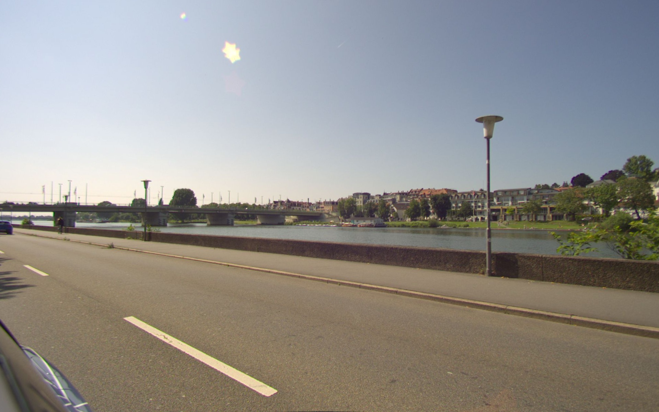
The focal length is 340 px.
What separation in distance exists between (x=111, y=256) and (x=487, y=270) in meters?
14.6

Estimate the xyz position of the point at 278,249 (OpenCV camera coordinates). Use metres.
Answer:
(-1.86, 1.78, 13.94)

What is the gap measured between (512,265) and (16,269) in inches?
544

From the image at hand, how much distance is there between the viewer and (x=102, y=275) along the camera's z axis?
930 centimetres

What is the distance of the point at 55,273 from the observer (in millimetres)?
9240

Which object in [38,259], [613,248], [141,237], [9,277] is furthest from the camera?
[141,237]

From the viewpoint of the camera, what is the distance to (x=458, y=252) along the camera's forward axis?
9204mm

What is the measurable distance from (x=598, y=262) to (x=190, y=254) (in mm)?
13675

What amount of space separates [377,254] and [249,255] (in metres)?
5.87

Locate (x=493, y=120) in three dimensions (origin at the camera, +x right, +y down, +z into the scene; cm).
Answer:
(425, -205, 860)

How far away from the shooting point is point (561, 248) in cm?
842

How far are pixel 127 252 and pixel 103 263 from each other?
5328 millimetres

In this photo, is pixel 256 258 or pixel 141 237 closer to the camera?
pixel 256 258

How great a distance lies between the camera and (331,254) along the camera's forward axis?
12118 millimetres

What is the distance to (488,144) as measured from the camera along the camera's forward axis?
28.5ft

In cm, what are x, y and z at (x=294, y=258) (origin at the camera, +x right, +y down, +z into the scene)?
(-114, 197, 1305)

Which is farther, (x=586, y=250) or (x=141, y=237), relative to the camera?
(x=141, y=237)

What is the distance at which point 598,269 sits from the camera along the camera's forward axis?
7.26 meters

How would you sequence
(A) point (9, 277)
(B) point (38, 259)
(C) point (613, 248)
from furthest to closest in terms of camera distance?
(B) point (38, 259), (A) point (9, 277), (C) point (613, 248)

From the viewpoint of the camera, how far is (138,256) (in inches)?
573

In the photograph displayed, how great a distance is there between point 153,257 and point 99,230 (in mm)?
20519

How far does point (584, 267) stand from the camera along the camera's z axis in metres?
7.42

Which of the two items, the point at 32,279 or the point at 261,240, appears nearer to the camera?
the point at 32,279
